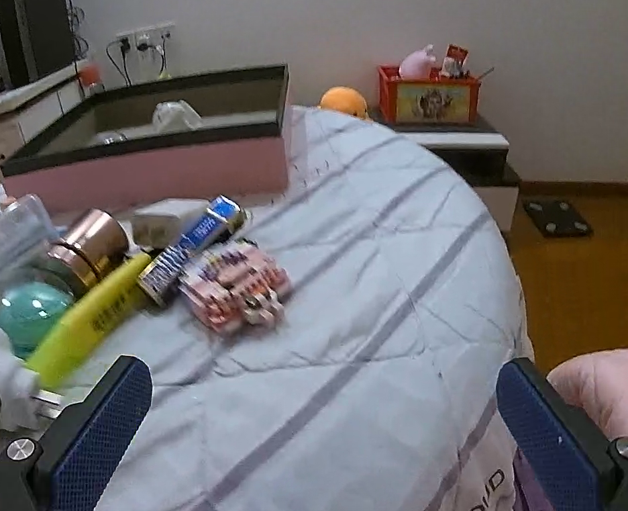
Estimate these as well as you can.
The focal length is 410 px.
### the depth at the surface at (592, 450)? Answer in a sentence.
The surface at (592, 450) appears at a camera distance of 0.062m.

### Let me check the distance from the surface at (23, 231) to the surface at (471, 214). Answer in a sentence.
A straight line from the surface at (23, 231) to the surface at (471, 214) would be 0.307m long.

### Is the distance from the camera to the surface at (257, 178) smaller than the distance from the camera to the surface at (576, 229)? Return a boolean.
True

### Taking the surface at (23, 231) as the reference, how far behind it is the surface at (530, 23) in depth? Answer in a sentence.
Along the depth axis, the surface at (530, 23) lies beyond the surface at (23, 231) by 1.021m.

### Estimate the distance between the camera and the surface at (567, 94). Answer in a sentence.
The distance between the lens and the surface at (567, 94) is 1.394m.

### Please report the distance between the lens and the surface at (471, 214). Answer in a sentence.
The image puts the surface at (471, 214) at a depth of 0.285m.

